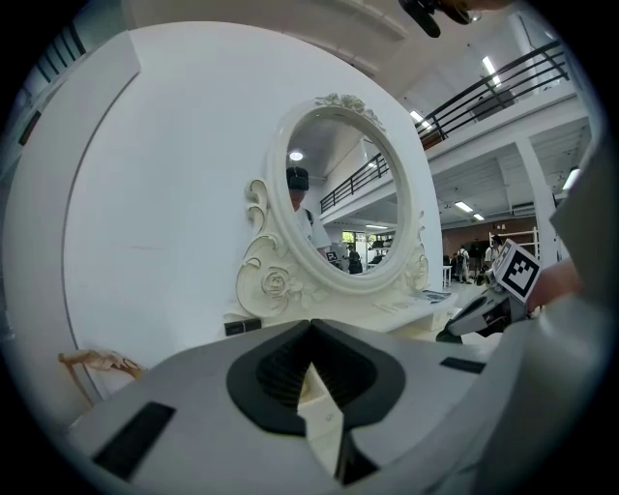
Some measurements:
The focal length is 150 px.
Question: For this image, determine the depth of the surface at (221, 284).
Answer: 30.7cm

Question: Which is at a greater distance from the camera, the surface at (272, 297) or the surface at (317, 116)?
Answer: the surface at (317, 116)

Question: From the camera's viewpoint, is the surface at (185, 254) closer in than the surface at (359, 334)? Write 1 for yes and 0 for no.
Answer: 0

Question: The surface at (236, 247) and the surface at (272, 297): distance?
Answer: 14.4cm

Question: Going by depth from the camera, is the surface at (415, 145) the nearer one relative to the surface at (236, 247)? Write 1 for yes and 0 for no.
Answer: 0

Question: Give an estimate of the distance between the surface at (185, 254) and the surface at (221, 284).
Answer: 11.3cm

